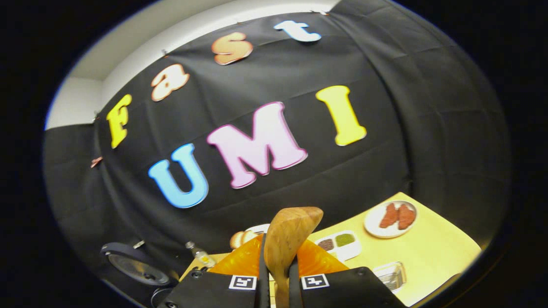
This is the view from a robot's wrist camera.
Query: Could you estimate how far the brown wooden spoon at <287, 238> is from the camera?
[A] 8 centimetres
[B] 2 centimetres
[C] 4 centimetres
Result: A
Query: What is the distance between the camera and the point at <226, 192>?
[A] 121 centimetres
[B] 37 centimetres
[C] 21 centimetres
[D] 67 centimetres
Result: D
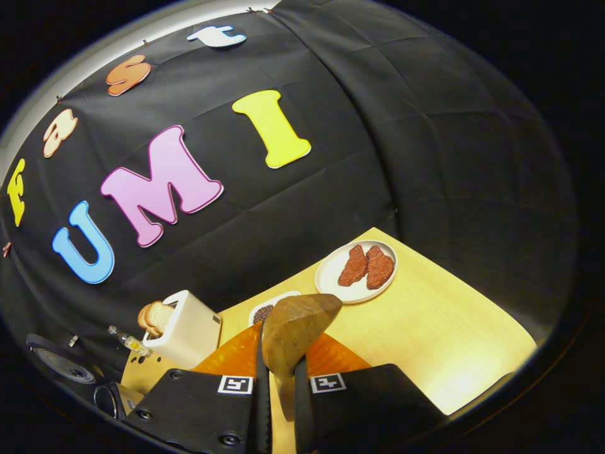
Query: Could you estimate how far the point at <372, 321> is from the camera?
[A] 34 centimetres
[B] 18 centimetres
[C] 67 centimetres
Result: A
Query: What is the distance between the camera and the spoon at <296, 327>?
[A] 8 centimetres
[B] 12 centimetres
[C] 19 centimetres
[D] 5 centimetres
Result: A
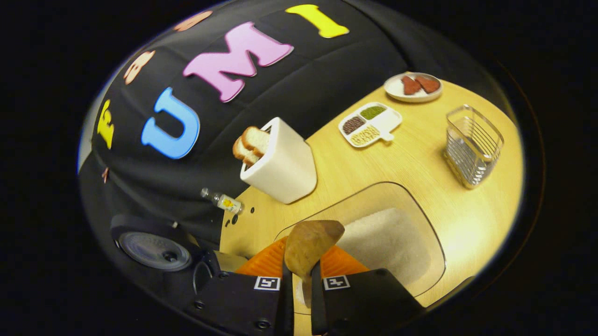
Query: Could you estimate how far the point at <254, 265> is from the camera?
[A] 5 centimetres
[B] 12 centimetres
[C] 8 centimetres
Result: C
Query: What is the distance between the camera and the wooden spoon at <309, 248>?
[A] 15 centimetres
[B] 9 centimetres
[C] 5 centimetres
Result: B
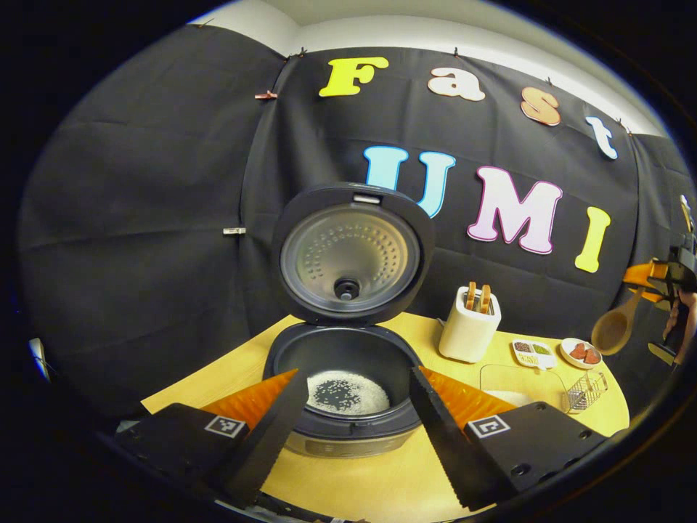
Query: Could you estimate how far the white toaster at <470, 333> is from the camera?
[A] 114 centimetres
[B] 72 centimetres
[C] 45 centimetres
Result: C
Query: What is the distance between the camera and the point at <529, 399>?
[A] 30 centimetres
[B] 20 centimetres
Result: A
